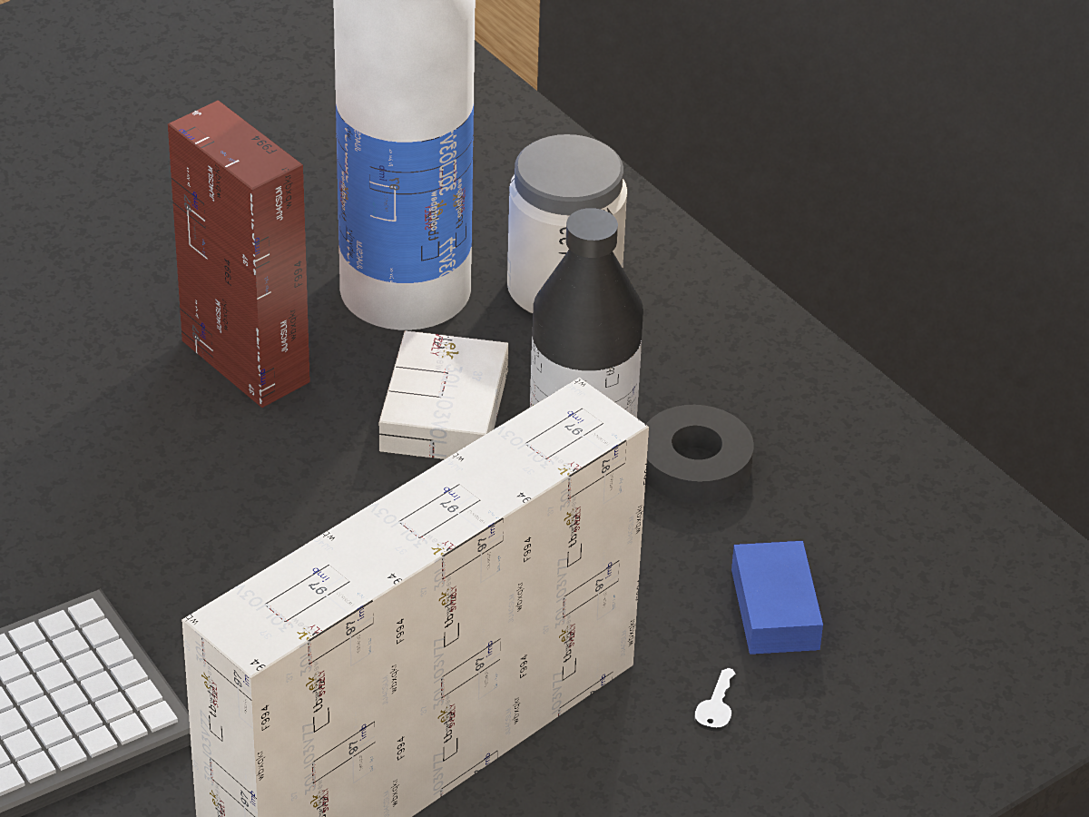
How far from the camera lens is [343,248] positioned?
205.1 cm

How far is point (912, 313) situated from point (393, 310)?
1.791ft

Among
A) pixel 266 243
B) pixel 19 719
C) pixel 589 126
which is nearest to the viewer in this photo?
pixel 19 719

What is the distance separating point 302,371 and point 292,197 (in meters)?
0.14

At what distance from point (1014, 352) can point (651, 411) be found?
1.462 feet

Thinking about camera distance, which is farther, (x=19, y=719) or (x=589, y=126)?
(x=589, y=126)

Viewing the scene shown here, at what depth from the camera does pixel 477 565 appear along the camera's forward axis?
1.67m

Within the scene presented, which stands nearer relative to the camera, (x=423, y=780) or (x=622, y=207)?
(x=423, y=780)

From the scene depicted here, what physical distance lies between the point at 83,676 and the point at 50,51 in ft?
2.12

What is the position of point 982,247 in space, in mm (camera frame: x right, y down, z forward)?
(327, -120, 2332)

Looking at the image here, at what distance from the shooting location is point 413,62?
6.301 feet

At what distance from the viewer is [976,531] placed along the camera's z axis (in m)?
1.94

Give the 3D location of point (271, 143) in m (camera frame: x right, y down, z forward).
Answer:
(-0.167, -0.162, 1.917)

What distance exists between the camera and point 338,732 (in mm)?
1651

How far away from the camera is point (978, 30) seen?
2.23 m

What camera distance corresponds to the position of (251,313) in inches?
76.99

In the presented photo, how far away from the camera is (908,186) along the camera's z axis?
7.799 feet
